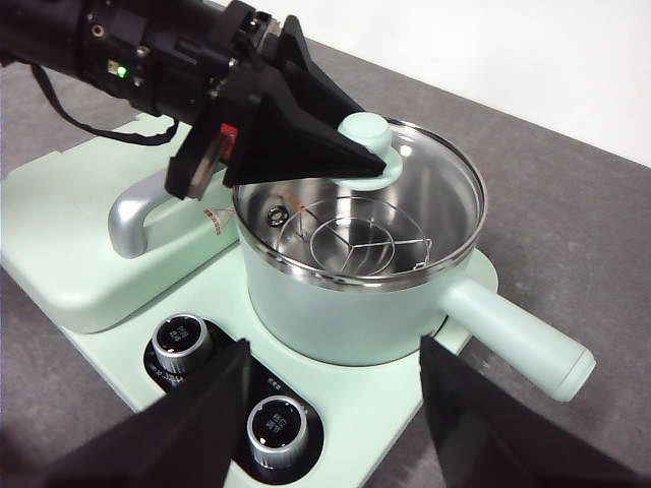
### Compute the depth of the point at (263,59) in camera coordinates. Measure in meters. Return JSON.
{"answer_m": 0.236}

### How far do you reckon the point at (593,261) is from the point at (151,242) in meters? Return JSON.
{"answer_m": 0.403}

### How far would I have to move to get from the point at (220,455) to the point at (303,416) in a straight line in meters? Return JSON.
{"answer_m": 0.166}

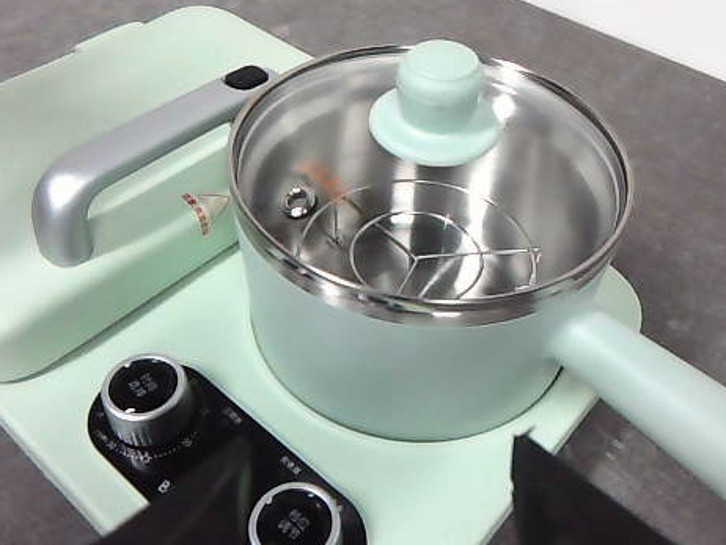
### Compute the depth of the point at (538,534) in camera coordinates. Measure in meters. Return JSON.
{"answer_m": 0.103}

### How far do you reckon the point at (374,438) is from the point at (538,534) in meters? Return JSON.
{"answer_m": 0.198}

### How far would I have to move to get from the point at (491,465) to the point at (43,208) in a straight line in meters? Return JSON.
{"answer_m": 0.213}

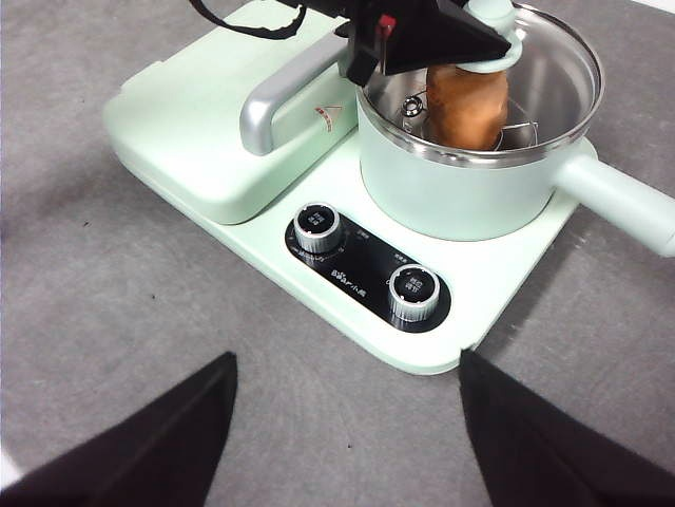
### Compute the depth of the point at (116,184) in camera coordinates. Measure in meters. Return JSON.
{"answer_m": 0.470}

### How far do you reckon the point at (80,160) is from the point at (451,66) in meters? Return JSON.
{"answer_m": 0.388}

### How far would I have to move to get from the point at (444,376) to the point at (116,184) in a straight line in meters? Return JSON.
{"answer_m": 0.358}

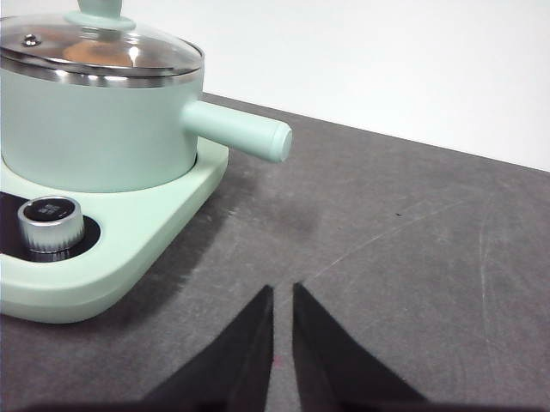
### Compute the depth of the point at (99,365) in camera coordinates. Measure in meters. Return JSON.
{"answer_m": 0.233}

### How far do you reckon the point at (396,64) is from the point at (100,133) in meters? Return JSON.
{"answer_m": 0.535}

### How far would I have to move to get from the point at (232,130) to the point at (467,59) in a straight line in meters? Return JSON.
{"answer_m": 0.505}

